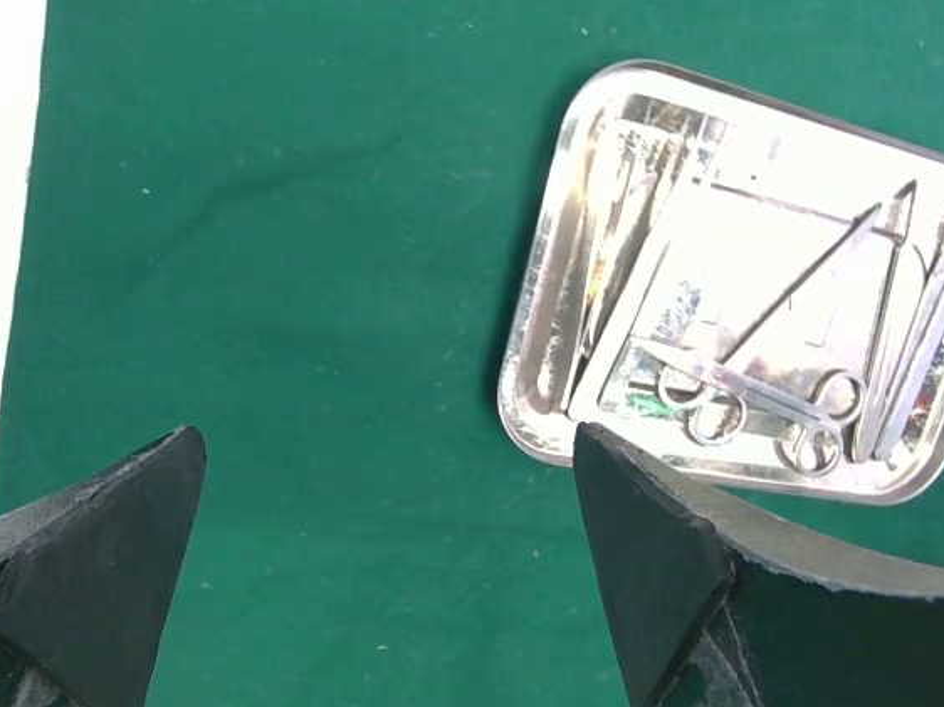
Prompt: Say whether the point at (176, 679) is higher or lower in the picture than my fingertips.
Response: lower

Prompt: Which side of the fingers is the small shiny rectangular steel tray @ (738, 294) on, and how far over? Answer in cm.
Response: right 14.8 cm

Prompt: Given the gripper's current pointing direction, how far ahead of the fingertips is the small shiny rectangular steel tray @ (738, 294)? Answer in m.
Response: 0.121 m

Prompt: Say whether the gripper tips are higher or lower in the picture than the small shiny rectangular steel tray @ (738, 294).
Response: lower

